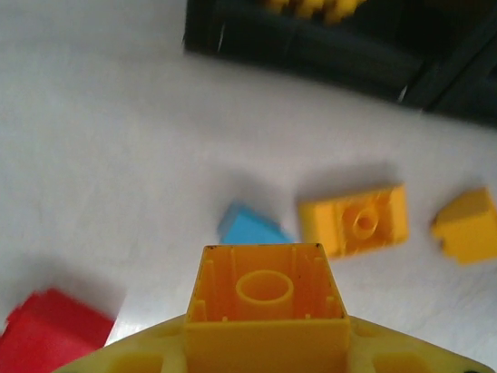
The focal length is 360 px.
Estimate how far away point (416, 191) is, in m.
0.22
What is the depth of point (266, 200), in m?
0.20
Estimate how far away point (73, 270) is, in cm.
18.7
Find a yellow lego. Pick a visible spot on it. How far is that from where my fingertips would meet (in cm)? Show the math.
Where the fingertips would meet: at (267, 335), depth ≈ 9.3 cm
Yellow lego: at (366, 221), depth ≈ 19.3 cm
Ahead = object depth - fingertip depth = 19.3 - 9.3 = 10.0 cm
Right of the fingertips ≈ 5.5 cm
Down from the fingertips ≈ -2.4 cm
Straight-line distance = sqrt(ahead^2 + right^2 + down^2) = sqrt(10.0^2 + 5.5^2 + (-2.4)^2) = 11.7 cm
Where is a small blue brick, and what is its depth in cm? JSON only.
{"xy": [242, 227], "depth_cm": 16.8}
